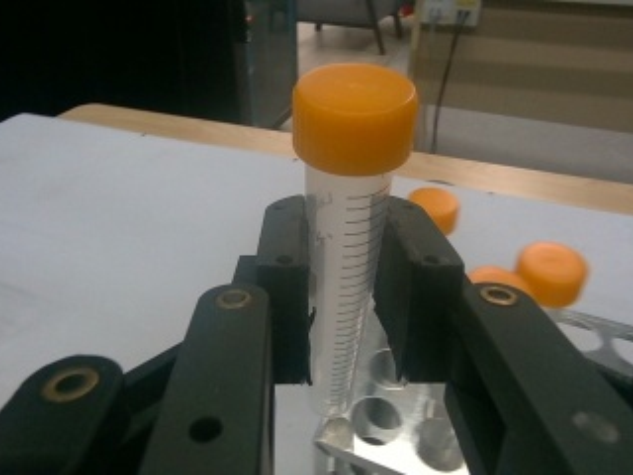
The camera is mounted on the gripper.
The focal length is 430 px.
[request] Of the metal tube rack near (384, 402) and the surface at (519, 135), which lies nearer to the camera?
[reply] the metal tube rack near (384, 402)
[request] Please tell me whether the surface at (610, 179) or the surface at (198, 212) is farther from the camera.
[reply] The surface at (610, 179), by depth.
[request] I need to know: is the surface at (234, 428) nearer the camera than the surface at (161, 58) is? Return a boolean.
[reply] true
[request] Between the surface at (428, 141) and the metal tube rack near (384, 402), how far is it? In centimetres, please. Round it.
[reply] My estimate is 154 cm.
[request] How far into the scene is the surface at (404, 442), counting from the camera? In centimetres, please. Round it.
[reply] The depth is 15 cm.
[request] How far apart are the surface at (198, 212) and the surface at (610, 179) in real space, point to point? In centimetres, please. Round it.
[reply] Somewhere around 192 cm.
[request] Give me the range from the camera to the surface at (428, 141). In centimetres, please. Round it.
[reply] The surface at (428, 141) sits about 160 cm away.
